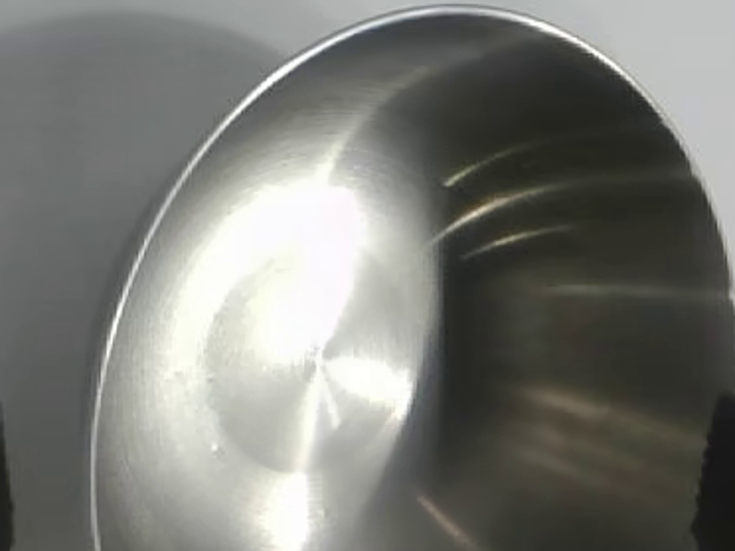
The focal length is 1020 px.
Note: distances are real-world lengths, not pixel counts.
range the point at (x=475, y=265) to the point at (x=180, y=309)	0.099 metres
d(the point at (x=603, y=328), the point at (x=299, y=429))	0.103 metres
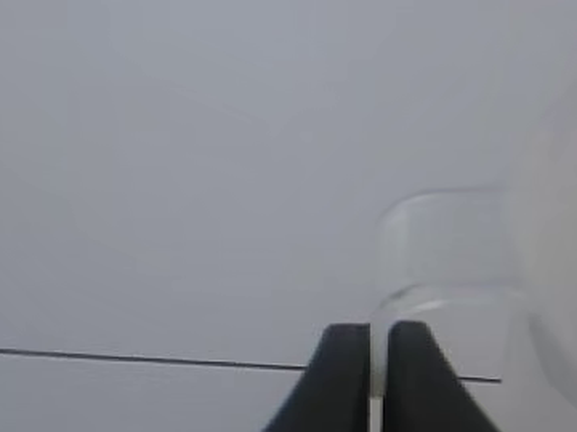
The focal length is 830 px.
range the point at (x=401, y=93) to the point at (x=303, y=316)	0.145 metres
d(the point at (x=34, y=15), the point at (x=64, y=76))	0.034 metres
